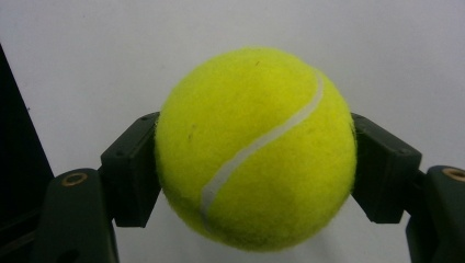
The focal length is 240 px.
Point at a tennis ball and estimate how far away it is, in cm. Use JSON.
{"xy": [256, 145], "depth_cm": 6.3}
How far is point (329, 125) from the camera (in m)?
0.069
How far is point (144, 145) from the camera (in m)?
0.078
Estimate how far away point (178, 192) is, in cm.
7.1
